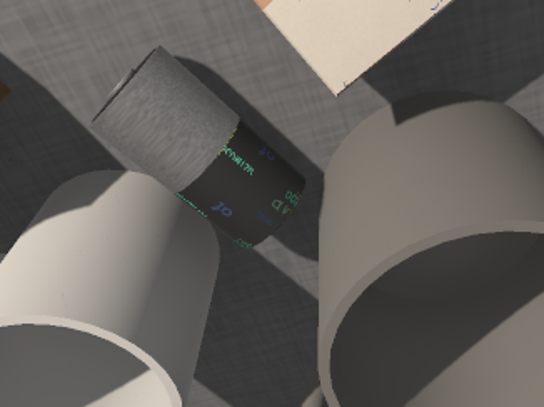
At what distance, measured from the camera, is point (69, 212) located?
0.688 ft

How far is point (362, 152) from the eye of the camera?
0.648 feet

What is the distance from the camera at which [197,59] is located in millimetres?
212

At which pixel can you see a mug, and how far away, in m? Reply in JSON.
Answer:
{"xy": [468, 302], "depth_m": 0.241}

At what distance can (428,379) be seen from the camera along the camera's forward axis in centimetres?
20.9

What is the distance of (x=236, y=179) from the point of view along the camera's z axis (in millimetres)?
197

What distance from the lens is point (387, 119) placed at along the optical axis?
20.4 cm

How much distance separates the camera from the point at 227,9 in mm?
204

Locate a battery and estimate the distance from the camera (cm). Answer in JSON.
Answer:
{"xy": [199, 149], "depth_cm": 19.3}

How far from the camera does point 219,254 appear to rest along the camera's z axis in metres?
0.25
